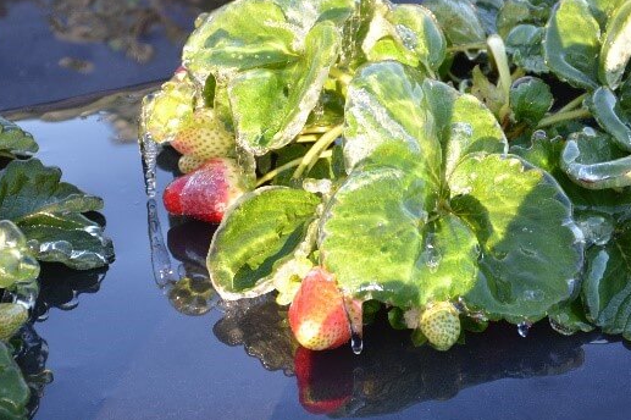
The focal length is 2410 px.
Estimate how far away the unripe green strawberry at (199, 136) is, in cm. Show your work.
Edge pixels: (171, 146), (226, 126)
Actual size: about 3.1 cm
Size in the image = sqrt((226 - 171)^2 + (146 - 126)^2) = 59 px
Depth = focal length * actual size / size in the image = 2410 * 3.1 / 59 = 126.6 cm
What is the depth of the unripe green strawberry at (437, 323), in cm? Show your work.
Edge pixels: (439, 301), (439, 350)
Actual size: about 2.4 cm
Size in the image = 350 - 301 = 49 px
Depth = focal length * actual size / size in the image = 2410 * 2.4 / 49 = 118.0 cm
